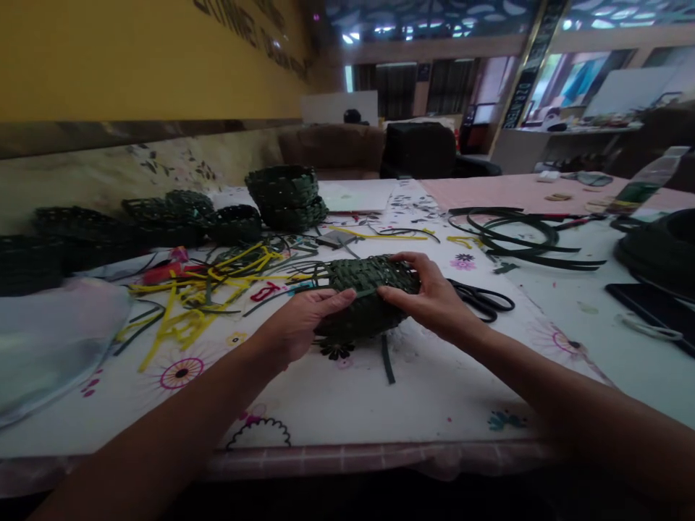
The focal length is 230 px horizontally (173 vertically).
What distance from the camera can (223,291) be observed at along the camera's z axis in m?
0.461

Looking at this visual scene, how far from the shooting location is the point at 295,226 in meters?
0.657

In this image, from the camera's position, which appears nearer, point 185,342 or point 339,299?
point 339,299

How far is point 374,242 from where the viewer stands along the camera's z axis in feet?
1.939

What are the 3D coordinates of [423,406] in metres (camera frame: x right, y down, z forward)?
(0.087, 0.221, 0.247)

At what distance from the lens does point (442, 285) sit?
0.240m

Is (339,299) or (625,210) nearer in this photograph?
(339,299)

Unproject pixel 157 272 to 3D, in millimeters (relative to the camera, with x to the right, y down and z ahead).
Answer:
(-442, 37, 549)

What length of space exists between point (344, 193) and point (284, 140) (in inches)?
36.32

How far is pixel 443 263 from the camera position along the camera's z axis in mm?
487

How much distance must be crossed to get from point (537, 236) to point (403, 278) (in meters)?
0.526

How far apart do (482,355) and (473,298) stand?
192mm

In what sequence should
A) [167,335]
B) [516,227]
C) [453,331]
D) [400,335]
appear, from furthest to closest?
[516,227]
[167,335]
[400,335]
[453,331]

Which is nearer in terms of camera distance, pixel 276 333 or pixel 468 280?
pixel 276 333

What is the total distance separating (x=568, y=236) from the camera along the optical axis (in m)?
0.561

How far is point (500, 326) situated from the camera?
1.081 feet

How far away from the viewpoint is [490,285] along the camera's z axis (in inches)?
16.22

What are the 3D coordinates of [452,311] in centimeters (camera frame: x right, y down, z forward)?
(10.5, 6.7, 21.8)

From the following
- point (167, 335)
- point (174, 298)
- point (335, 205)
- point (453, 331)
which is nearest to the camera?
point (453, 331)

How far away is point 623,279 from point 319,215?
714 millimetres

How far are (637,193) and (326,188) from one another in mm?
987

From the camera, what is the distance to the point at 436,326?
0.717 feet

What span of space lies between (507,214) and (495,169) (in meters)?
1.088
